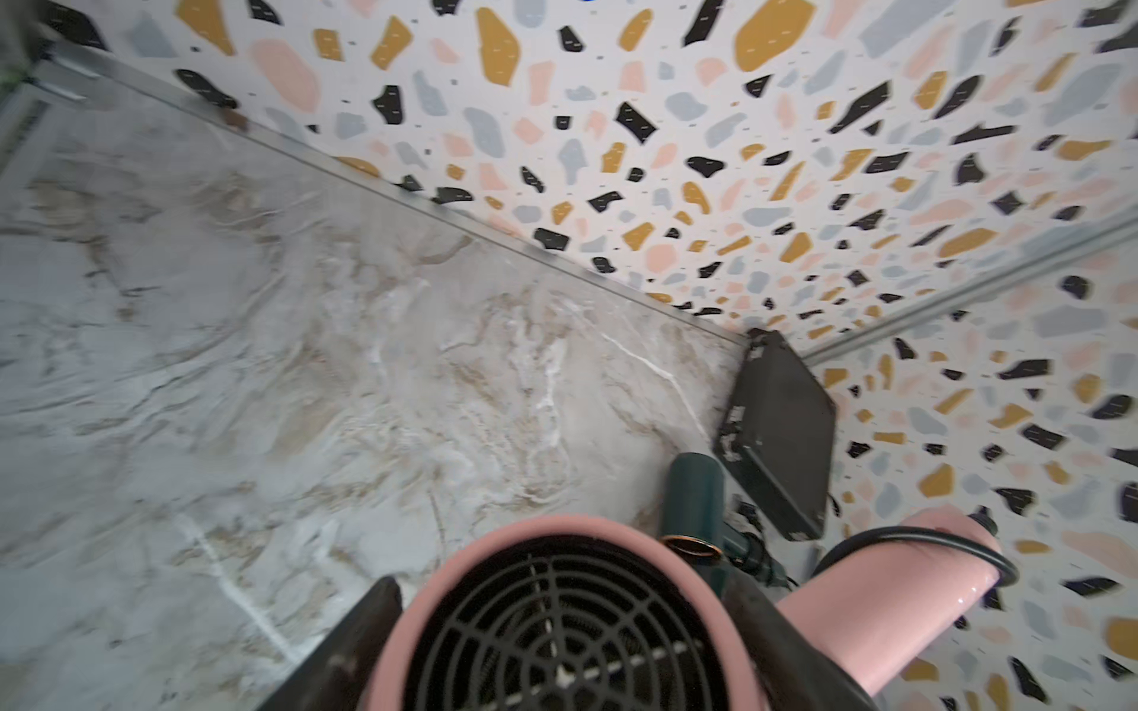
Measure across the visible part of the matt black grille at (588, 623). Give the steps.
Real span: about 4.9 cm
Endpoints: (427, 623), (701, 623)
Span in the image = 701 - 427 = 274 px
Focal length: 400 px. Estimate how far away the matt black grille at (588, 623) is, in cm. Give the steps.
Depth = focal length * real span / span in the image = 400 * 4.9 / 274 = 7.2 cm
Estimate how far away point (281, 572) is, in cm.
31.1
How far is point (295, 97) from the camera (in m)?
0.389
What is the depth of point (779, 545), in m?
0.663
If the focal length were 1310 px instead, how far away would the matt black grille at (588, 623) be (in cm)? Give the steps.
Depth = focal length * real span / span in the image = 1310 * 4.9 / 274 = 23.4 cm
